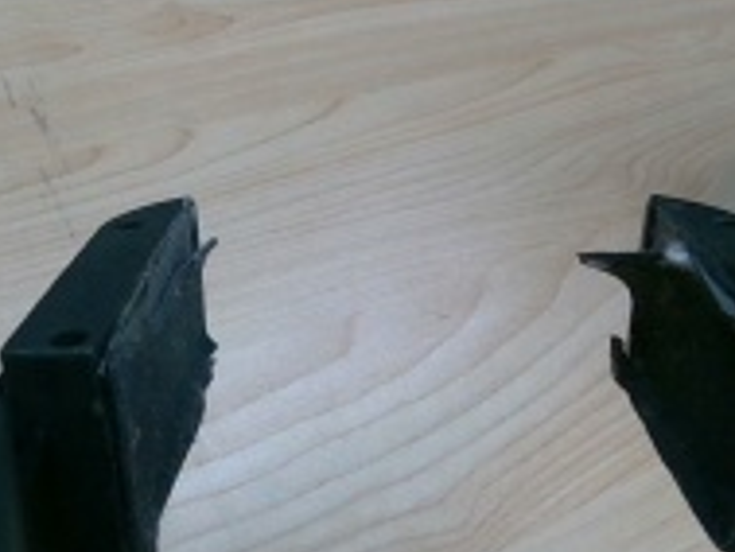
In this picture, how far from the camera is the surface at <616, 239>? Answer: Around 32.1cm.
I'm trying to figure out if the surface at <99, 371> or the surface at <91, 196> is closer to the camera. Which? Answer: That's the surface at <99, 371>.
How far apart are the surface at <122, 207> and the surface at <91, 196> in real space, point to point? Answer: About 1.1cm.
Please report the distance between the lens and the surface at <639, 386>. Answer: Roughly 11.1cm.
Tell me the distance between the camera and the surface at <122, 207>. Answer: The surface at <122, 207> sits about 27.7cm away.
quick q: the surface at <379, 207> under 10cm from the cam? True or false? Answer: false
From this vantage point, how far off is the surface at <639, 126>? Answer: Maybe 37.3cm.
